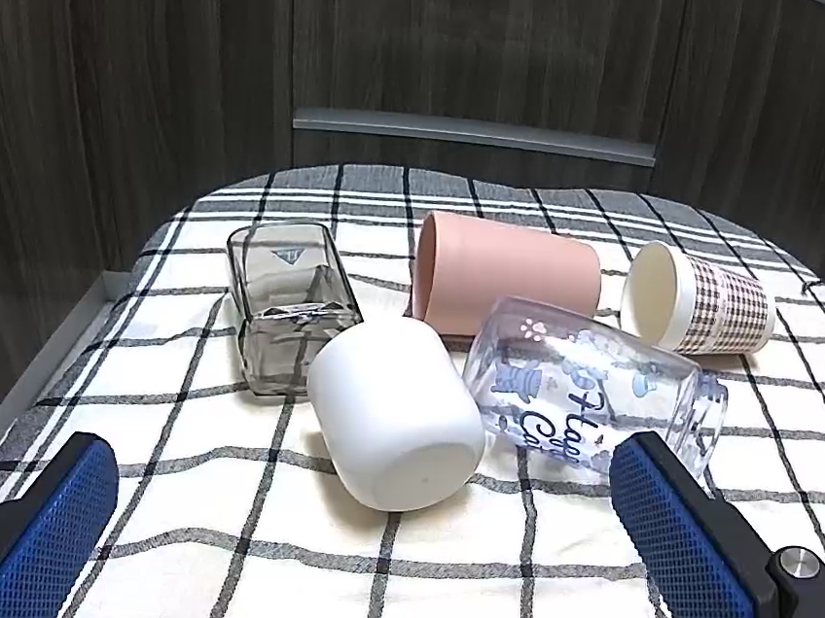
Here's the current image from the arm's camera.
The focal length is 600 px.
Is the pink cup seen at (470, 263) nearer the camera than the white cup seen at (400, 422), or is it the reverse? the white cup
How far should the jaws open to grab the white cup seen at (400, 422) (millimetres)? 63 millimetres
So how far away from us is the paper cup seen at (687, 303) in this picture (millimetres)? 318 millimetres
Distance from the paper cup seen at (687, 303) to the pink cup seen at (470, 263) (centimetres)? 13.5 centimetres
